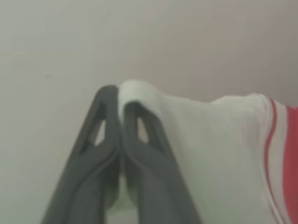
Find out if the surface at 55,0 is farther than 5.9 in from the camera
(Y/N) Y.
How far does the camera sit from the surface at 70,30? Approx. 12.6 in.
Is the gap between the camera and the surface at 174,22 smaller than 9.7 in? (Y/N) N.
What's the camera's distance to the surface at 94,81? Approx. 13.8 in.
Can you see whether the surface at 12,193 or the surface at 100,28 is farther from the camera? The surface at 12,193.
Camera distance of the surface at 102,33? Approx. 12.9 in.
